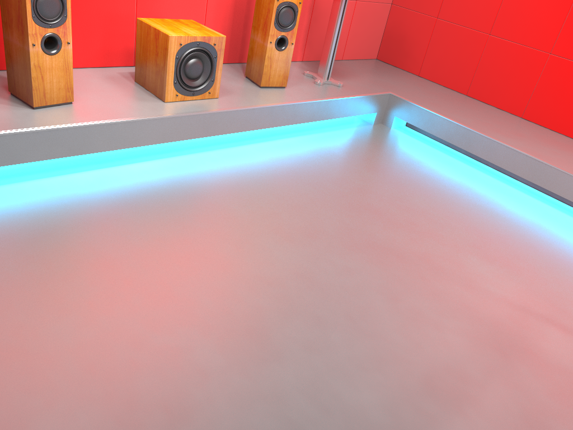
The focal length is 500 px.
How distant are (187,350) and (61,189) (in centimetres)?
111

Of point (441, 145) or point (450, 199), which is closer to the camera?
point (450, 199)

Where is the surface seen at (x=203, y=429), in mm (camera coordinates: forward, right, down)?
(1361, -228, 587)

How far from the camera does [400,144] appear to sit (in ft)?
11.8

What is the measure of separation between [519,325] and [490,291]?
20 centimetres

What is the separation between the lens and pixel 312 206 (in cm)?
256

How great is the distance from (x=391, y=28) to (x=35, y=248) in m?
3.79

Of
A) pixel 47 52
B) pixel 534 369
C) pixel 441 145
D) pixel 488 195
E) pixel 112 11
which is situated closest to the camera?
pixel 534 369

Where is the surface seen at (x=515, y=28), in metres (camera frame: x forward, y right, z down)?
(3.78, 1.74, -1.42)

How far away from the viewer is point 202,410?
1.41 m

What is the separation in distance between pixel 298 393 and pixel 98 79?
2.16 m

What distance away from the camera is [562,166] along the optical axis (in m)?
3.08

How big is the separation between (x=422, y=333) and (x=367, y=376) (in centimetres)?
35

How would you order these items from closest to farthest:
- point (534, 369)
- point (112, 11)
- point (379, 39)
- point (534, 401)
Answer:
point (534, 401), point (534, 369), point (112, 11), point (379, 39)

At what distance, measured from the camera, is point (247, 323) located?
174cm

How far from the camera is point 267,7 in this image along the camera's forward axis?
3.08m

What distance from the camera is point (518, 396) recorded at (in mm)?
1690

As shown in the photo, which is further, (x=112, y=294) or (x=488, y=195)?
(x=488, y=195)

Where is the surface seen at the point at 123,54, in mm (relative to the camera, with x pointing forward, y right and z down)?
(3069, -1009, -991)

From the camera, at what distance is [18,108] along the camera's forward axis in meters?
2.30

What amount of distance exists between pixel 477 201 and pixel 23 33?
2544 mm

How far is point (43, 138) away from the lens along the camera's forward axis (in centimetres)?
219

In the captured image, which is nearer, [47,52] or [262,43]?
[47,52]
